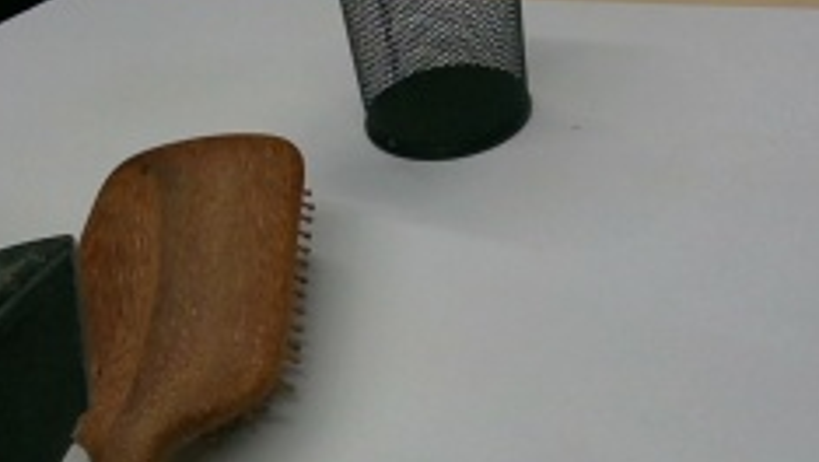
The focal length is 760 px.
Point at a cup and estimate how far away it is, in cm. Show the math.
Pixel: (432, 19)
Endpoints: (350, 44), (520, 3)
Size in the image = √((520 − 350)² + (44 − 3)²) = 175 px
Real size ≈ 7.6 cm
Depth = focal length × real size / size in the image = 760 × 7.6 / 175 = 33.0 cm
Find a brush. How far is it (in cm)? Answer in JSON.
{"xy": [180, 302], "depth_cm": 23.1}
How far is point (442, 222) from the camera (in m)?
0.31
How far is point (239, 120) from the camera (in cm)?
41.7
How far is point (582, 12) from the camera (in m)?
0.45
